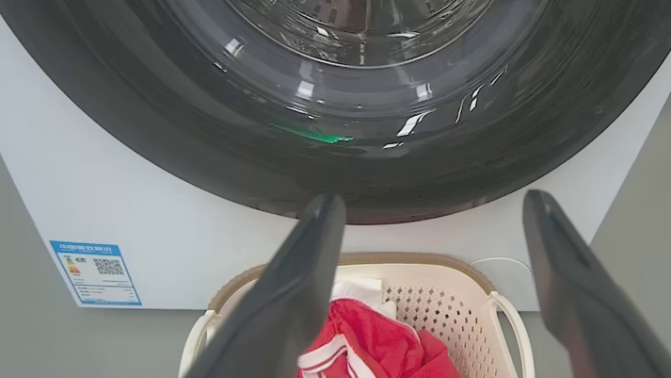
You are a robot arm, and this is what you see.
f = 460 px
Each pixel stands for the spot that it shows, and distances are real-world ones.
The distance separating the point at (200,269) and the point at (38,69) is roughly 26.5 cm.
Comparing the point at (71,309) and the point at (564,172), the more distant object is the point at (71,309).
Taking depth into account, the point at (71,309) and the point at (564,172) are 62.7 cm apart.
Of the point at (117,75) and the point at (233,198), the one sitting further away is the point at (233,198).
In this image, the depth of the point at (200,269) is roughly 57.3 cm.
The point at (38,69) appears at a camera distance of 40.9 cm.
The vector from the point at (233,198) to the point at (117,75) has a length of 14.0 cm.
